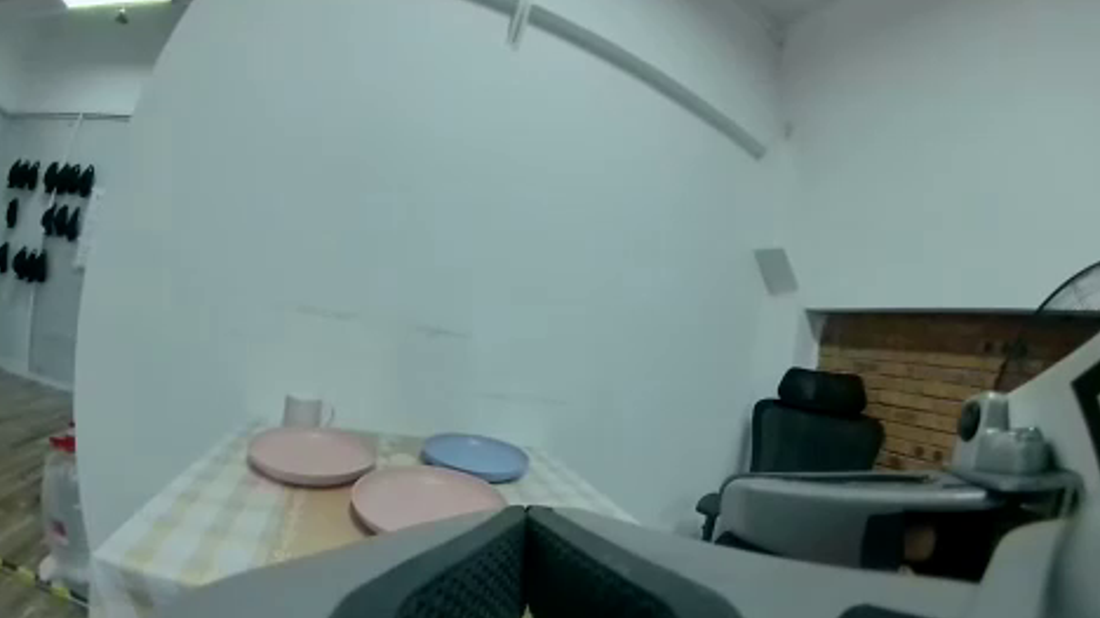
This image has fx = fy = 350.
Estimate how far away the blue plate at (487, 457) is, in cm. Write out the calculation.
Physical size ≈ 24.7 cm
Edge pixels: (425, 440), (524, 470)
Size in the image = √((524 − 425)² + (470 − 440)²) = 103 px
Depth = focal length × physical size ÷ size in the image = 350 × 24.7 ÷ 103 = 83.9 cm
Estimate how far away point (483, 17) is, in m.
0.911
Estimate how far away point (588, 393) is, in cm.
110.1
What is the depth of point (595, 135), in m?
1.071
